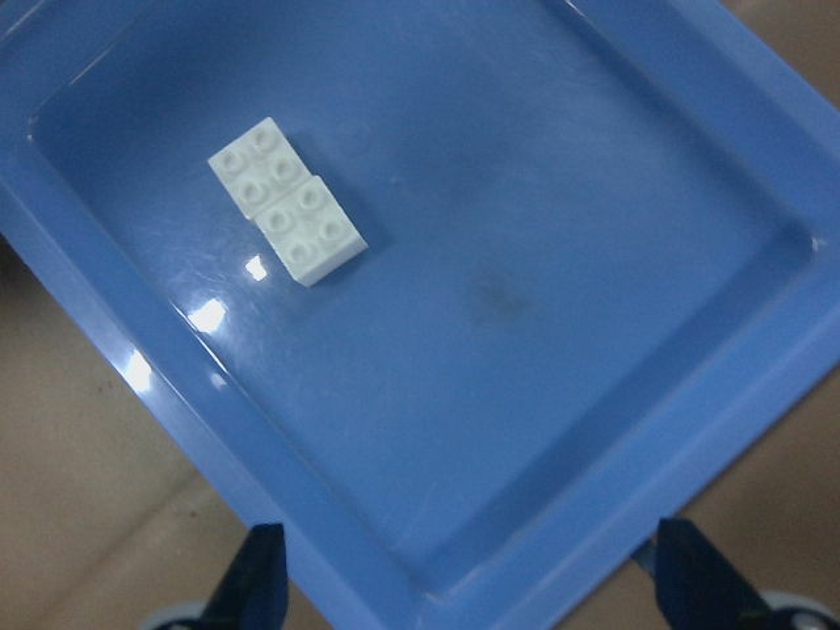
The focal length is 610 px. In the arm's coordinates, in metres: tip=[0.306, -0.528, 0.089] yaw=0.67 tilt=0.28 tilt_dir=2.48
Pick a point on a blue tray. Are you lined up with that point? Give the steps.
Blue tray: pixel (587, 187)
Spot straight below the gripper: (468, 491)
Gap right in the picture ≈ 0.053 m
Gap up in the picture ≈ 0.124 m
Picture right, in the arm's axes = (cos(yaw), sin(yaw)) = (cos(0.67), sin(0.67)) = (0.784, 0.621)
Picture up, in the arm's axes = (-sin(yaw), cos(yaw)) = (-0.621, 0.784)
Move = gap right * picture right + gap up * picture up = 0.053 * (0.784, 0.621) + 0.124 * (-0.621, 0.784) = (-0.035, 0.130) m
Goal = tip + move = (0.306, -0.528) + (-0.035, 0.130) = (0.271, -0.398) m
Distance to move = sqrt((-0.035)^2 + 0.130^2) = 0.135 m
Lined up (within 0.02 m)? 0.135 >= 0.02, so no
